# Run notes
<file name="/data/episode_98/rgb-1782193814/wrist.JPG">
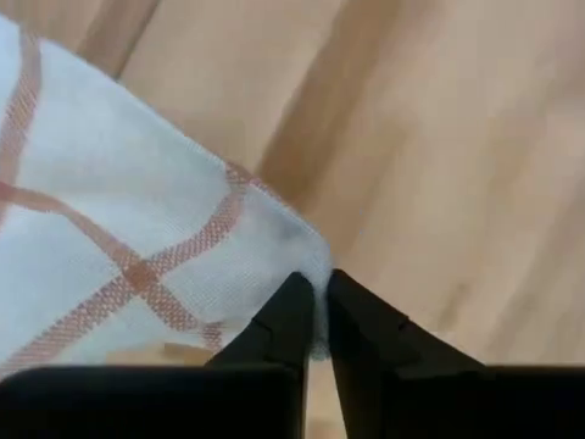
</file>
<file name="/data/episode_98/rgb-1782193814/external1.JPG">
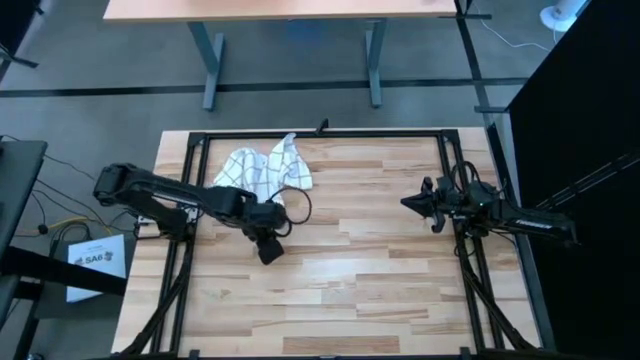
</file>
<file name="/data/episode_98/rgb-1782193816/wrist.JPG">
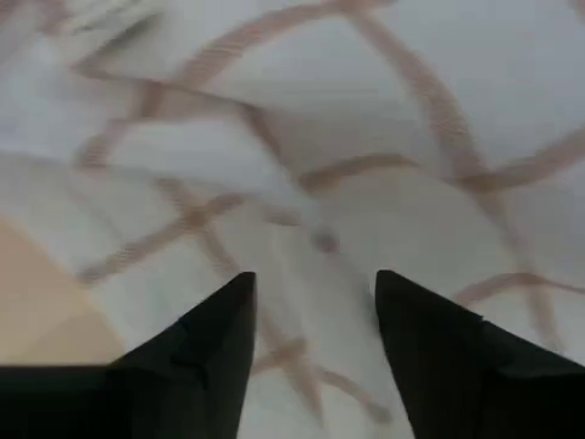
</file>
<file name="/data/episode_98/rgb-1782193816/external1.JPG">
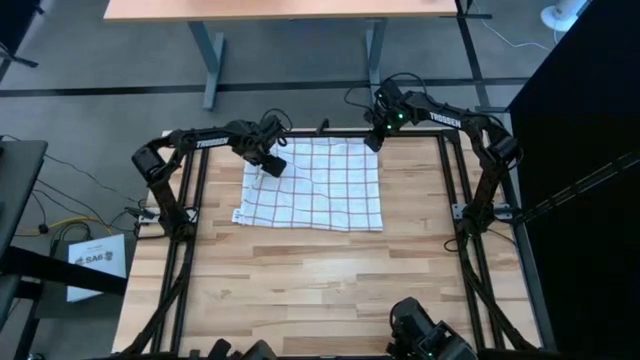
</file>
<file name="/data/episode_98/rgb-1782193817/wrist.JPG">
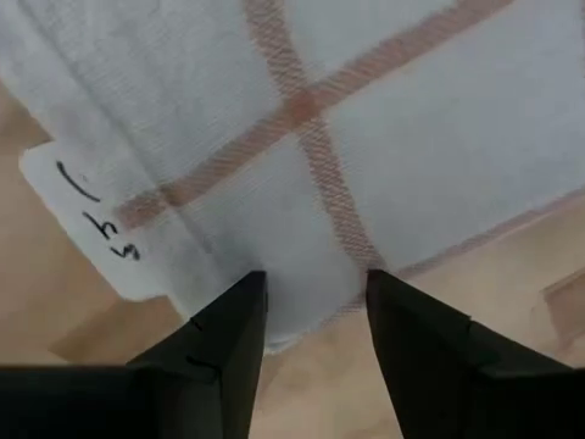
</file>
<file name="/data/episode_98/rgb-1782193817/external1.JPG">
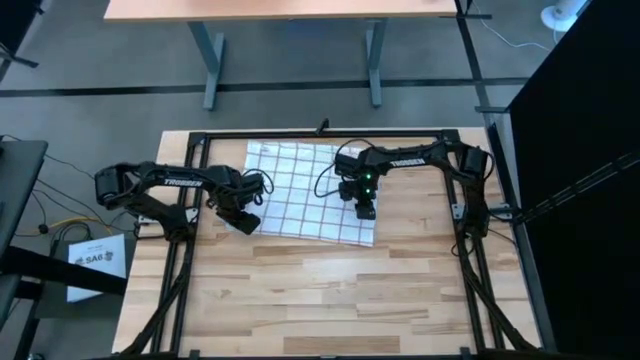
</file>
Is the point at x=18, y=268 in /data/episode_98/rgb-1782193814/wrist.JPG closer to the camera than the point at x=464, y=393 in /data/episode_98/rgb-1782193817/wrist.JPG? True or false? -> False.
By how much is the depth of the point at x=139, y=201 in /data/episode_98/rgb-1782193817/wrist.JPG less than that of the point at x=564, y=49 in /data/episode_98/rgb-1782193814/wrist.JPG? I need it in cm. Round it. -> 13 cm.
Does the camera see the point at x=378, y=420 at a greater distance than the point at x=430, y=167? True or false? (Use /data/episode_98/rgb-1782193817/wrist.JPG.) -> True.
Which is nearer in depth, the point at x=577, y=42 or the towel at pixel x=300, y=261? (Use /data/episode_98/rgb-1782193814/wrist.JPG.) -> The towel at pixel x=300, y=261.
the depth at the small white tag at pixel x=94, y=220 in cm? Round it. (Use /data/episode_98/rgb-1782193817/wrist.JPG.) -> 11 cm.
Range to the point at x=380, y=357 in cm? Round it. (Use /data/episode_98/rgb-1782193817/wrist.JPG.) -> 10 cm.
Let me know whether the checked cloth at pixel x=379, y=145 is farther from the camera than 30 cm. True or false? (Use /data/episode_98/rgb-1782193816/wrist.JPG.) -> False.
